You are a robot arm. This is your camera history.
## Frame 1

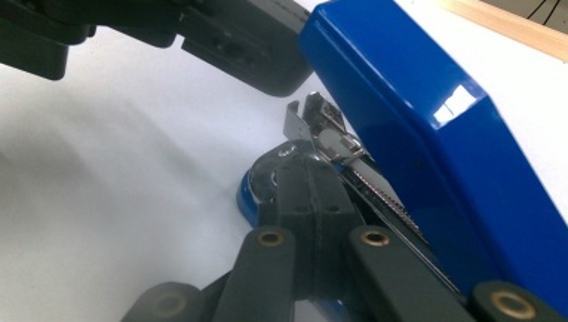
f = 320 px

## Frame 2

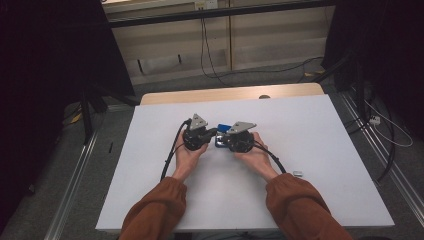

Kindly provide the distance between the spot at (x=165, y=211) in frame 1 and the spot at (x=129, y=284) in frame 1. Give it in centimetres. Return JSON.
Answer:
{"result_cm": 3.0}
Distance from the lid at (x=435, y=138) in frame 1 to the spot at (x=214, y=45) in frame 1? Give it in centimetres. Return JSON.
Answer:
{"result_cm": 6.1}
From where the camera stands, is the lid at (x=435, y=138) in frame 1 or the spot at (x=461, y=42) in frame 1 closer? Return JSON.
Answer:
{"result": "lid at (x=435, y=138) in frame 1"}
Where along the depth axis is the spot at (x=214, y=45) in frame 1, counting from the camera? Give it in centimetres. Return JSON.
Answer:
{"result_cm": 8.8}
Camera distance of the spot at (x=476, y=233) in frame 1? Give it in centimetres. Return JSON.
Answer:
{"result_cm": 7.1}
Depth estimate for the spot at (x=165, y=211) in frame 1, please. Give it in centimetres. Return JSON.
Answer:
{"result_cm": 12.6}
